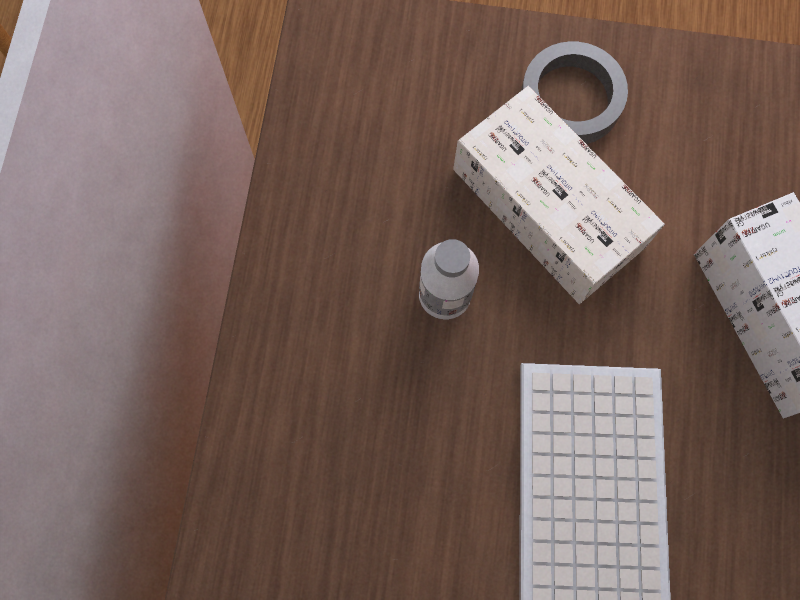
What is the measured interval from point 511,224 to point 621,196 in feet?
0.355

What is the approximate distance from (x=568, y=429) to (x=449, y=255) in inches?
7.85

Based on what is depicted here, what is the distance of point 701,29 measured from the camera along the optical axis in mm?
1713

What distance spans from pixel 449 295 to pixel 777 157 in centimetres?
38.9

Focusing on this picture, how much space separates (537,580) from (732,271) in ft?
1.079

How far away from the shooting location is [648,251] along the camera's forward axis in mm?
874

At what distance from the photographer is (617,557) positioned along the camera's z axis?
781mm

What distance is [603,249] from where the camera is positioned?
804 mm

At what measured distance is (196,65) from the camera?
1.064 metres

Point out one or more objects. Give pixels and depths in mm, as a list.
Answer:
- bottle (448,279): 764 mm

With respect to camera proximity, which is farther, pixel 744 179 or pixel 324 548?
pixel 744 179

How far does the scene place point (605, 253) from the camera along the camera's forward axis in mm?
803

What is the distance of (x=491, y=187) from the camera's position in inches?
33.16

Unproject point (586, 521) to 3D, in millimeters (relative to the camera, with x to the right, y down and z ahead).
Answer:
(166, 197, 789)

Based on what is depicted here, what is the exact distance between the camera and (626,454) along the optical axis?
80.2 centimetres

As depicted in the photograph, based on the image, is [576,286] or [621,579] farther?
[576,286]

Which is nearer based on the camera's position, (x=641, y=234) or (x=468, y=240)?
(x=641, y=234)

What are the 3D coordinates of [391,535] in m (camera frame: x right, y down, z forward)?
(-0.008, 0.211, 0.798)
